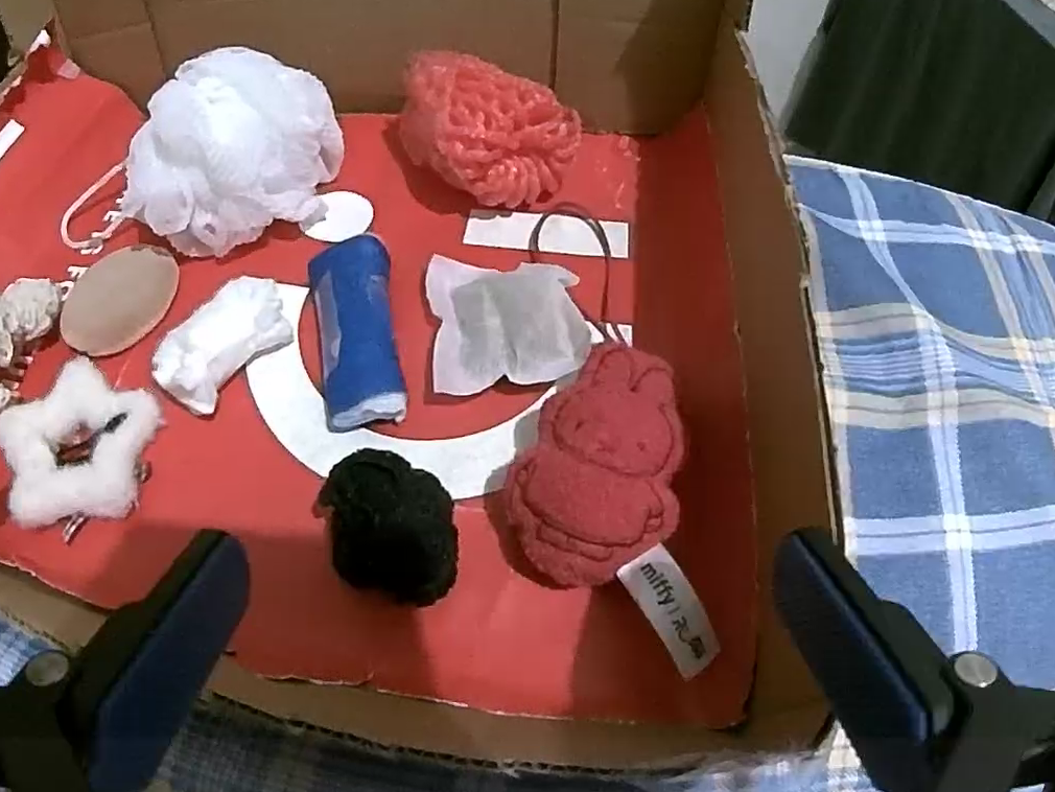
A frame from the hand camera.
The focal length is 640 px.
Depth estimate for the black pompom, please. -> Estimated at 15.0 centimetres.
Of the white cloth located at (x=242, y=321) and the pink plush located at (x=497, y=133), which sits deeper in the scene? -> The pink plush is farther.
Not the pixel distance, the real one: how far is the blue roll located at (x=364, y=387) from the black pompom located at (x=388, y=510)? -> I'd say 4.9 centimetres.
How far does the blue plaid cloth located at (x=1026, y=482) lie from the point of view of this shot? -> Maybe 17.6 centimetres.
More than 1 centimetre wide: is that true of the blue roll located at (x=364, y=387)? True or false? -> true
If I drew a straight line from the pink plush located at (x=497, y=133) to the blue plaid cloth located at (x=1026, y=482), how long would it be? -> Close to 24.1 centimetres.
